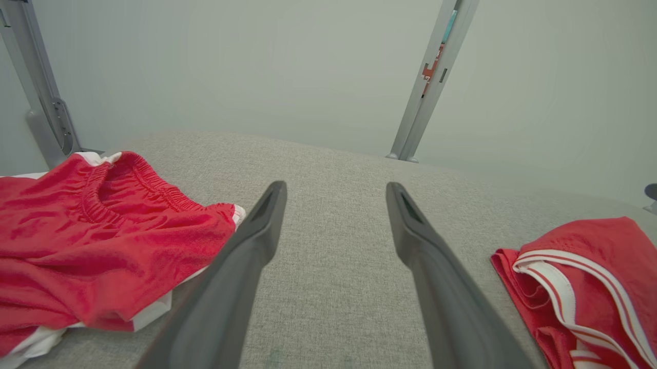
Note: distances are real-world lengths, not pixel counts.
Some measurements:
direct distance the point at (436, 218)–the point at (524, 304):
4.5 inches.
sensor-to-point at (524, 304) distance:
8.5 inches.
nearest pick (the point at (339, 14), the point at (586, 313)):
The point at (586, 313).
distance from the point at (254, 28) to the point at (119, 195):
19.9 inches.
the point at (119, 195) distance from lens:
9.8 inches.
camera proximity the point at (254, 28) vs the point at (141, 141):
The point at (141, 141).
